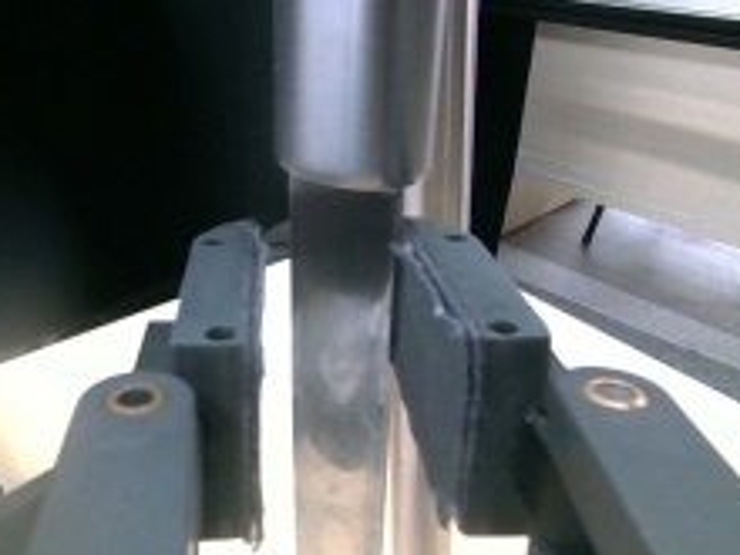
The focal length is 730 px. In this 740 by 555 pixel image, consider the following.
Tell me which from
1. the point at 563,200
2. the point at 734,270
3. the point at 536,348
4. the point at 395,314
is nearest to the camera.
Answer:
the point at 536,348

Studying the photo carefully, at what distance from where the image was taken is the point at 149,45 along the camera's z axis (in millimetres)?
1109

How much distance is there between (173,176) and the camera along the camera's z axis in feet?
3.959

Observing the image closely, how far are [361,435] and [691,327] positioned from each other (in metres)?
1.846

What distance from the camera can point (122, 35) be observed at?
3.530ft

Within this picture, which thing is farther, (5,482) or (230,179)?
(230,179)

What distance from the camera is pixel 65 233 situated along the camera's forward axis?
1.119 meters

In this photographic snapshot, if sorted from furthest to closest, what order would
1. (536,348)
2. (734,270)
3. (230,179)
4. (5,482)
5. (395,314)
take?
(734,270)
(230,179)
(5,482)
(395,314)
(536,348)

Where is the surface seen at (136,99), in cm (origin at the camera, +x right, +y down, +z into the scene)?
(-37.6, -28.7, 112.3)

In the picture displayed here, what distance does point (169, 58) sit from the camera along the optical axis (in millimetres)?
1139

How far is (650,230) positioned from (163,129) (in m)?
1.545

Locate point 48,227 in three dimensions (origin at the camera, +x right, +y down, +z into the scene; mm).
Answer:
(-508, -79, 1096)

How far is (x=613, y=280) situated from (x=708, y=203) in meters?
0.443

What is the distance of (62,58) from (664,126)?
1.202 metres

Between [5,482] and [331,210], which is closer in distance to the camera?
[331,210]

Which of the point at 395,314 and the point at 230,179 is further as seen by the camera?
the point at 230,179

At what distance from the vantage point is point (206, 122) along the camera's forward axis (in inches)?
47.86

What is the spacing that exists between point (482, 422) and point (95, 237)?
1172mm

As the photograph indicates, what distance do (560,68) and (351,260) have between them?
176.0cm

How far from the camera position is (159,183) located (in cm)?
119.5

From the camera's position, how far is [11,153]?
3.370ft

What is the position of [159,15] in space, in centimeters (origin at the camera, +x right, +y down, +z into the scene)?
(-33.2, -41.5, 110.2)

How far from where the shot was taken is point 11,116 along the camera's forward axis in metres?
1.012
